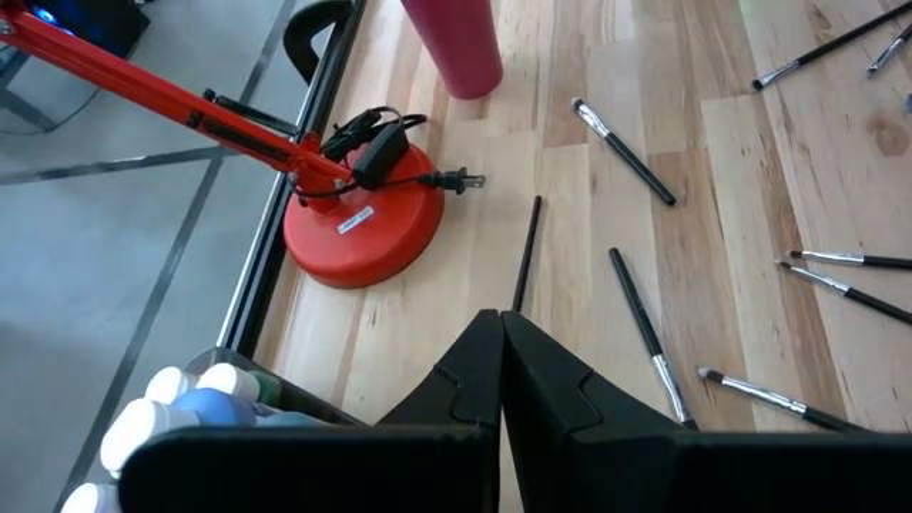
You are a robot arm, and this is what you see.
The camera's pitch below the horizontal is 56°.
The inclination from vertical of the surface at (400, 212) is 86°.
